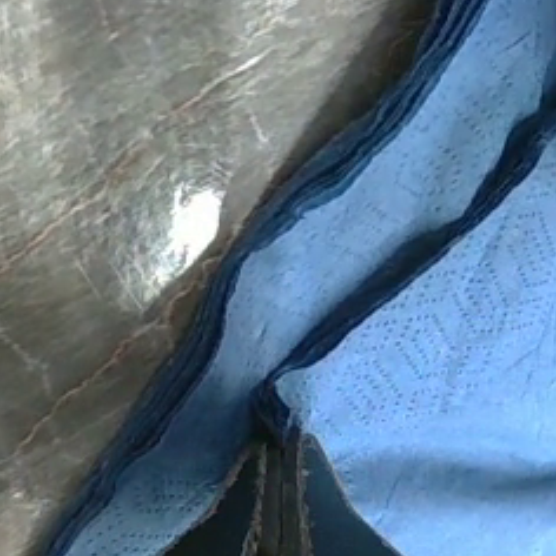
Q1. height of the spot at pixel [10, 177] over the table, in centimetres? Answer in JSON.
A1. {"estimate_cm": 0.0}

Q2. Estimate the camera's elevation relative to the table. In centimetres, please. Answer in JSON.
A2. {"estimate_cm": 7.3}

